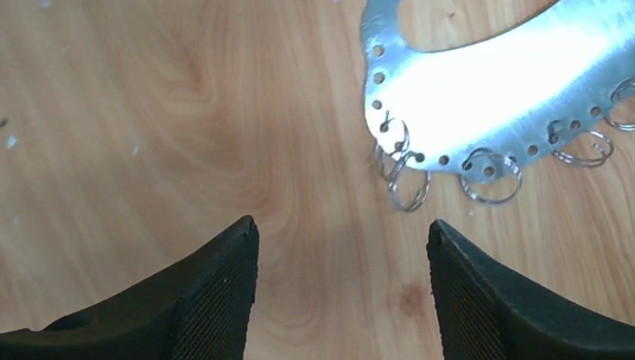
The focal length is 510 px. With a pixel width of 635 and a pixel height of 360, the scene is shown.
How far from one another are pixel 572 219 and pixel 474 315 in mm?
144

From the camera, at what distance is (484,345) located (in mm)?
88

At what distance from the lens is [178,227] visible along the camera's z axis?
193 millimetres

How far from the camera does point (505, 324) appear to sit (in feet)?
0.254

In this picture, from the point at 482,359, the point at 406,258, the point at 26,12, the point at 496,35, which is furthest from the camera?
the point at 406,258

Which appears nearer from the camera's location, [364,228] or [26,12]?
[26,12]

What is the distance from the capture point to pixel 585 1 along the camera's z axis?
18.3cm

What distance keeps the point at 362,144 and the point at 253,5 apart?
6.3 cm

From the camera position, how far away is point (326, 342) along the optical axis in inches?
8.57

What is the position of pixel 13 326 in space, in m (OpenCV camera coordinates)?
(-0.113, 0.054, 0.197)

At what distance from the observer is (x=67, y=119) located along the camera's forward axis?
17.5 cm

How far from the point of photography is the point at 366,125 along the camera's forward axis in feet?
0.623

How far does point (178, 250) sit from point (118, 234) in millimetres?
22

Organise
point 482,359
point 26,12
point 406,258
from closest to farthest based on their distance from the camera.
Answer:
point 482,359 → point 26,12 → point 406,258

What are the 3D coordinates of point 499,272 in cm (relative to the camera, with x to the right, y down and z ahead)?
(3.6, 1.8, 10.1)

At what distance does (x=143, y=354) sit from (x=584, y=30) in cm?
18.8

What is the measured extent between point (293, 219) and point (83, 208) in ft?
0.246

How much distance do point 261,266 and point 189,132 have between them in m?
0.059

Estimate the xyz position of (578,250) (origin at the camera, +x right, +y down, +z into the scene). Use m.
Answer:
(0.115, 0.031, 0.220)

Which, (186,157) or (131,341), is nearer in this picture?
(131,341)

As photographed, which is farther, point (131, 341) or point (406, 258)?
point (406, 258)

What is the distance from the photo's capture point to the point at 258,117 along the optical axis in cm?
18.3

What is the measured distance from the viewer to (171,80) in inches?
6.91
